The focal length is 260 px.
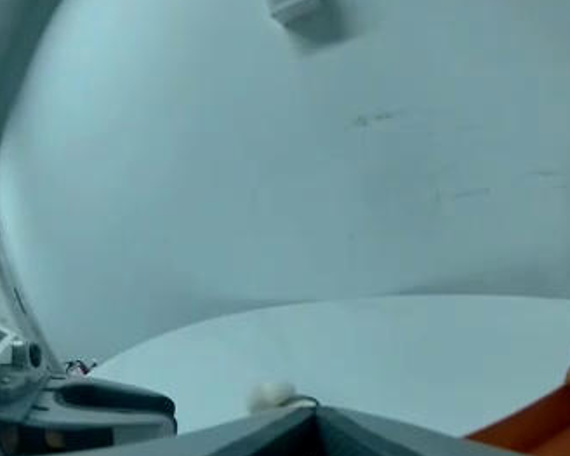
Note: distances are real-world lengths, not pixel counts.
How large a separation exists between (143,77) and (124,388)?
0.734 metres

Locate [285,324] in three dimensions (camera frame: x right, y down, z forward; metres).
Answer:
(-0.001, 0.177, 0.461)

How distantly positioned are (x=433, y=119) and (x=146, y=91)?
0.670 m

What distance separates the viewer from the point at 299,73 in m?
0.452

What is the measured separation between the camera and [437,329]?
0.986ft

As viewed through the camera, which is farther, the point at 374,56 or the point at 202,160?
the point at 202,160

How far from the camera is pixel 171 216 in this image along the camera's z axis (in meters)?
0.676

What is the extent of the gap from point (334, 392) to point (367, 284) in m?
0.249

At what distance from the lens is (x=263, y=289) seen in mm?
582

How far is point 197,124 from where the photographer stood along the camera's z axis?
1.894ft

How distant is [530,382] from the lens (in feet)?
0.521

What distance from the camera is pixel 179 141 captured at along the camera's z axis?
0.612 metres

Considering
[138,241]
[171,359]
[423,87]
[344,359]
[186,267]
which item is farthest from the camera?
[138,241]

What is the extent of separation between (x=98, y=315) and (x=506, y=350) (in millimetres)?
1474

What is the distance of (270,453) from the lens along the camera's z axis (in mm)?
61

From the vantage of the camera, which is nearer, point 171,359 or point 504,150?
point 504,150

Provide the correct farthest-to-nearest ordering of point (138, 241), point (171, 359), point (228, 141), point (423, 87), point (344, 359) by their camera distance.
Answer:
point (138, 241) → point (228, 141) → point (171, 359) → point (423, 87) → point (344, 359)

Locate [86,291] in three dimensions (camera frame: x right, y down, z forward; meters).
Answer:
(-0.956, 0.264, 1.092)

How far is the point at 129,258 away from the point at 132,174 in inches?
11.02

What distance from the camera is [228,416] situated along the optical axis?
258mm

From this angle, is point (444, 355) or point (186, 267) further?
point (186, 267)

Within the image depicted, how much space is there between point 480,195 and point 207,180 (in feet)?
1.768

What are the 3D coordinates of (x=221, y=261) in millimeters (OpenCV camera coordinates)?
(-153, 79, 625)
